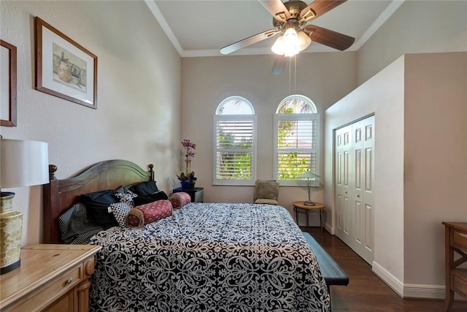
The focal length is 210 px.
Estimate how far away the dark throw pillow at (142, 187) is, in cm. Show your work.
Opposite edges: (130, 189), (156, 184)
Real size ~ 34.4 cm
Size in pixels = sqrt((156 - 130)**2 + (189 - 184)**2) = 26 px
Distance from the camera = focal length * real size / size in pixels = 210 * 34.4 / 26 = 277.8 cm
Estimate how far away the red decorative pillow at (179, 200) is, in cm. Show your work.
Opposite edges: (168, 199), (191, 199)
Real size ~ 29.3 cm
Size in pixels = 191 - 168 = 23 px
Distance from the camera = focal length * real size / size in pixels = 210 * 29.3 / 23 = 267.5 cm
